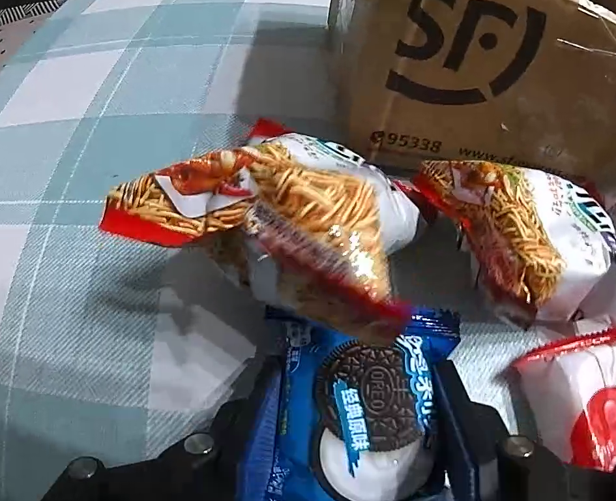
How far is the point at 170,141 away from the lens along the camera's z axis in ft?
0.607

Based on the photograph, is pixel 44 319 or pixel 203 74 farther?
pixel 203 74

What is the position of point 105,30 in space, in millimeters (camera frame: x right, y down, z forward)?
(-162, -169, 249)

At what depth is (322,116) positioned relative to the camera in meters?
0.202

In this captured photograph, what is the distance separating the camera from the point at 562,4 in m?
0.098

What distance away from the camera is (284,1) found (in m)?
0.282

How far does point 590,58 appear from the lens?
112 millimetres

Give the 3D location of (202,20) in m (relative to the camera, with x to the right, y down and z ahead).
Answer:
(-0.083, -0.170, 0.257)

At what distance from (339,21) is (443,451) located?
0.687ft

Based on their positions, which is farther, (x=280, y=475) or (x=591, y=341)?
(x=591, y=341)

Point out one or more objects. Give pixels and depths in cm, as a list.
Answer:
- checked tablecloth (44, 261): 14.5 cm
- open SF cardboard box (500, 52): 11.9 cm
- blue Oreo pack (364, 430): 9.3 cm

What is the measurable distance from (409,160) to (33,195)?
0.592ft

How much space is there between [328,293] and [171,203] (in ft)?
0.144

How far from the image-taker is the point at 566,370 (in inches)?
4.44

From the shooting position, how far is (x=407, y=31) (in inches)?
4.71

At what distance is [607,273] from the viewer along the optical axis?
11.3cm

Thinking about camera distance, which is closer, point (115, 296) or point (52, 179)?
point (115, 296)

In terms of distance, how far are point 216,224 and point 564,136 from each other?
0.150 metres
